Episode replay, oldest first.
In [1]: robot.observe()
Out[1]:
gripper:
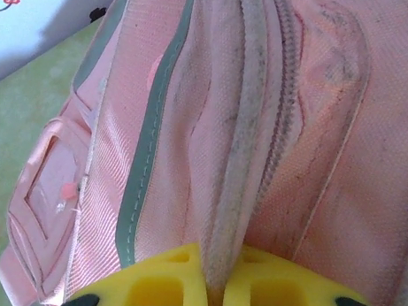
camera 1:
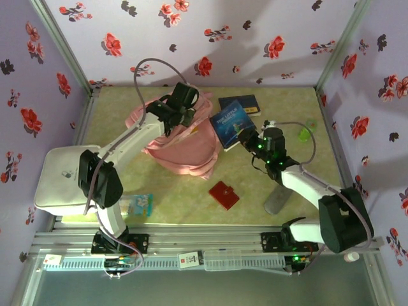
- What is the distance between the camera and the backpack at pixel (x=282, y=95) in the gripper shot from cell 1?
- The backpack at pixel (x=282, y=95) in the gripper shot from cell 1 has a depth from the camera of 7.7 centimetres.
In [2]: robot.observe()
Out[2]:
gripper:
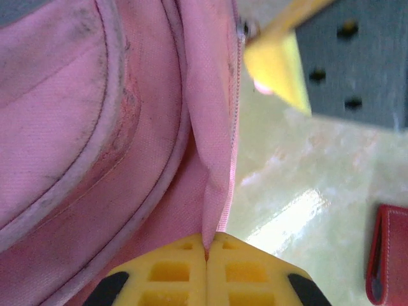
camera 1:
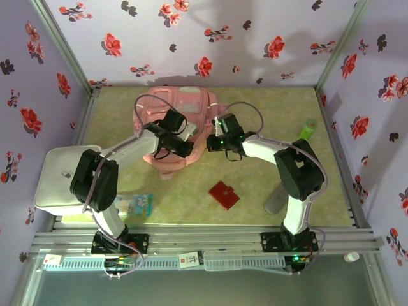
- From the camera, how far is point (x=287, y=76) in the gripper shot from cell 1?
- Point (x=287, y=76) in the gripper shot from cell 1 lies at roughly 7.7 centimetres from the camera.
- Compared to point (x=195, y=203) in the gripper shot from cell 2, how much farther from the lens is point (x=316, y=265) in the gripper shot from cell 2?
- Taking point (x=195, y=203) in the gripper shot from cell 2 as the reference, point (x=316, y=265) in the gripper shot from cell 2 is farther away by 8.7 centimetres.
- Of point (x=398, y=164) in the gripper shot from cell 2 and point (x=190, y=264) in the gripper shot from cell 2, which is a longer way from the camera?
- Between point (x=398, y=164) in the gripper shot from cell 2 and point (x=190, y=264) in the gripper shot from cell 2, the greater distance from the camera belongs to point (x=398, y=164) in the gripper shot from cell 2.
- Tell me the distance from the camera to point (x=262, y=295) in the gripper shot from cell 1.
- Looking through the camera, point (x=262, y=295) in the gripper shot from cell 1 is about 7.3 centimetres away.
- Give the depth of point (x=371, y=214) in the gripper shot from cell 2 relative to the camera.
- The camera depth at point (x=371, y=214) in the gripper shot from cell 2 is 20.1 centimetres.
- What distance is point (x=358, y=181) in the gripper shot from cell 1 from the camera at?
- The camera depth at point (x=358, y=181) in the gripper shot from cell 1 is 8.7 centimetres.
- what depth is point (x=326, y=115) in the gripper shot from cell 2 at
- From where the picture was taken, point (x=326, y=115) in the gripper shot from cell 2 is about 9.9 centimetres away.
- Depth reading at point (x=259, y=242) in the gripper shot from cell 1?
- Looking through the camera, point (x=259, y=242) in the gripper shot from cell 1 is about 9.0 centimetres away.
